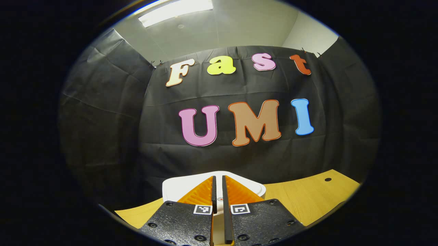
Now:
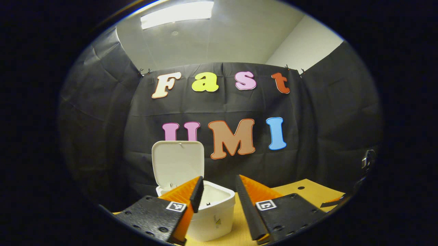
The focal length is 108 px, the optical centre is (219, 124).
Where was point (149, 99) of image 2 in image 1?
[163, 88]
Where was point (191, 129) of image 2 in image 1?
[210, 113]
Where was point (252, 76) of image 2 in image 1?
[269, 57]
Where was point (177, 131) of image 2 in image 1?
[195, 117]
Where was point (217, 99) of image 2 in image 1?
[236, 81]
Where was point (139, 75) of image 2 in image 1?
[151, 67]
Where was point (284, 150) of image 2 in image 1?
[312, 136]
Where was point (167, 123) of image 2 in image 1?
[183, 109]
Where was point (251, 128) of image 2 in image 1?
[276, 110]
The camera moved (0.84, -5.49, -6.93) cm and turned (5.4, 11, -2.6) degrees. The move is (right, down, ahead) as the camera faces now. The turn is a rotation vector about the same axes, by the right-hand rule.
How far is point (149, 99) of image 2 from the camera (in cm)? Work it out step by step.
In image 1: (163, 88)
Lens distortion: too large to triangulate
Depth by eye ≈ 79.3 cm
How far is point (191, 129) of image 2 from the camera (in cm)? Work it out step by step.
In image 1: (210, 113)
Lens distortion: small
With the camera's turn undone = (210, 113) rotated by (-5.4, -11, 2.6) degrees = (189, 122)
Disparity in y = 122 - 129 = -7 px, too small to triangulate
Depth by eye ≈ 73.1 cm
